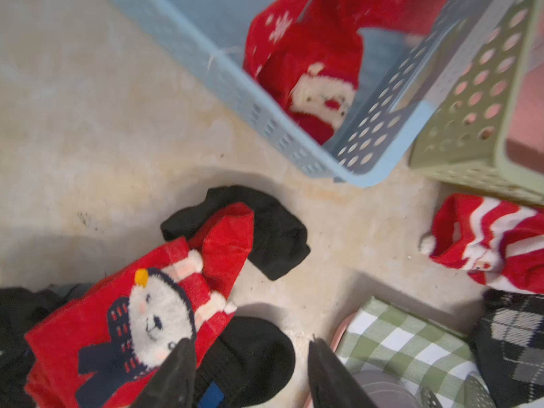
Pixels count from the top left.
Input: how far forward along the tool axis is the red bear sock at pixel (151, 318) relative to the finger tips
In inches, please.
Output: 1.8
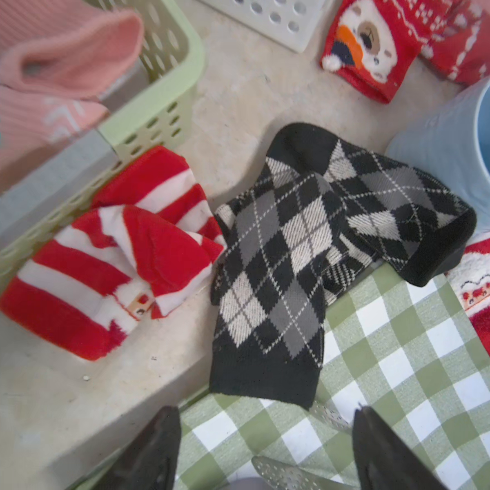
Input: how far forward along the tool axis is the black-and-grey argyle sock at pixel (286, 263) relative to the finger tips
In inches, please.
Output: 3.5
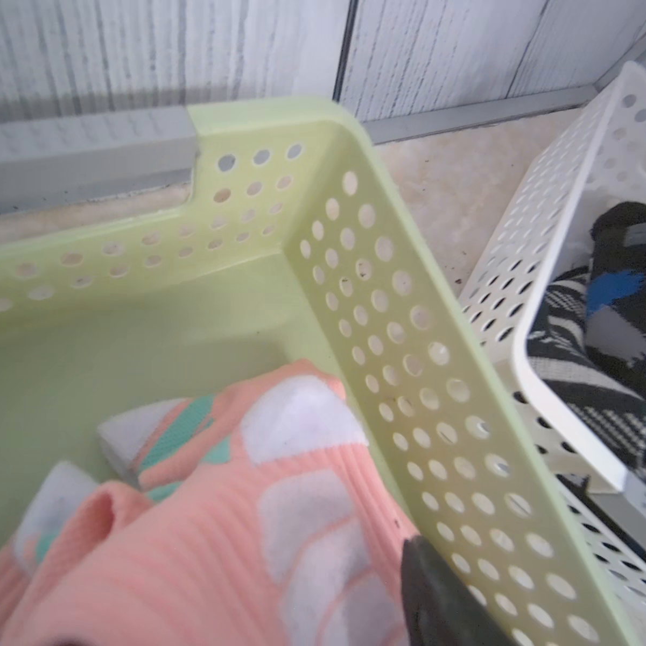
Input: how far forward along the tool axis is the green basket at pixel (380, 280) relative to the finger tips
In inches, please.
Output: 3.3
